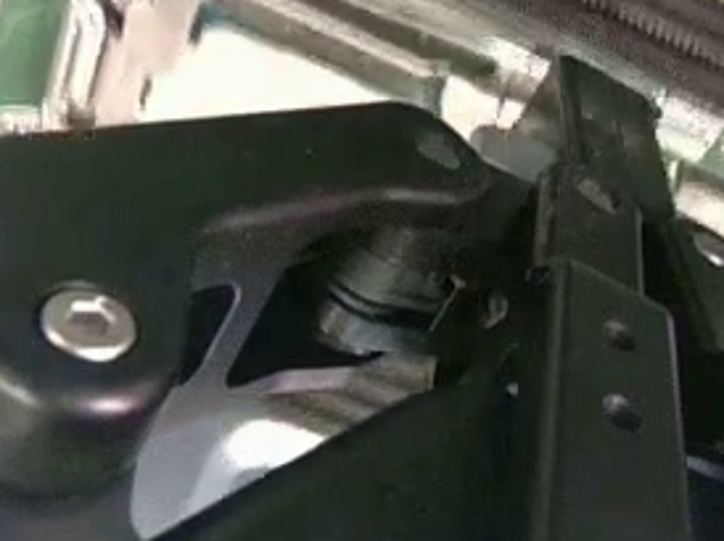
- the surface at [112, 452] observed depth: 7.6 centimetres
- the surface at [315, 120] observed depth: 10.8 centimetres
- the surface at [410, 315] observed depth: 11.5 centimetres
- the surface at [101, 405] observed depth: 7.2 centimetres
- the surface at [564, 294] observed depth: 9.4 centimetres
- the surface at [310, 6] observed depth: 17.1 centimetres
